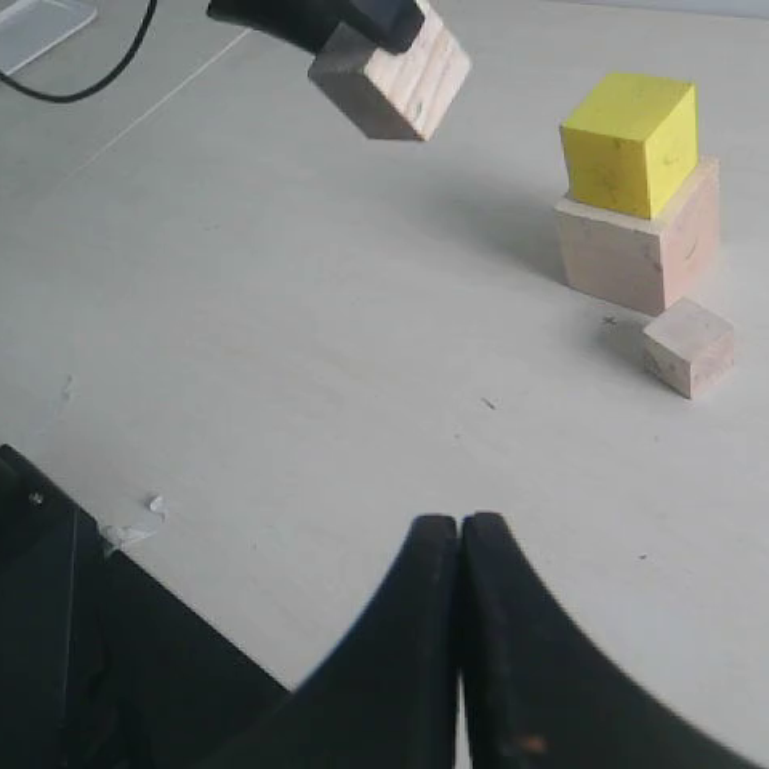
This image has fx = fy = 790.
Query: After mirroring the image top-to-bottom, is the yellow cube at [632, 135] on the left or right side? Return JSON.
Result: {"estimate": "right"}
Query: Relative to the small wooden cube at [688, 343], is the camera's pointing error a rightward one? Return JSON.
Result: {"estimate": "no"}
